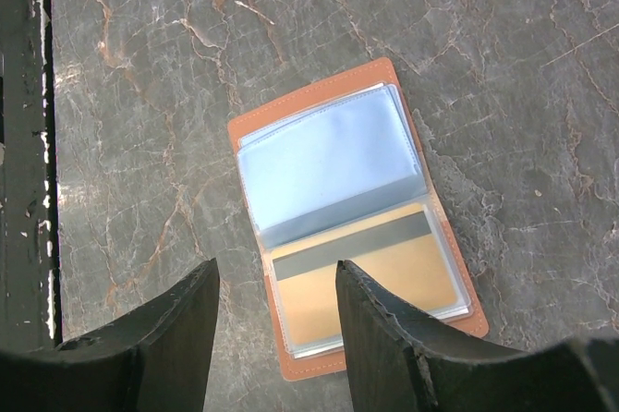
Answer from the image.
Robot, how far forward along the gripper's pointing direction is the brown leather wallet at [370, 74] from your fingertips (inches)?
around 4.9 inches
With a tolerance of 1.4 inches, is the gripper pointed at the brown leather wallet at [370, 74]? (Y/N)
N
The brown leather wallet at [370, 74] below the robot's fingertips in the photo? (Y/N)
N
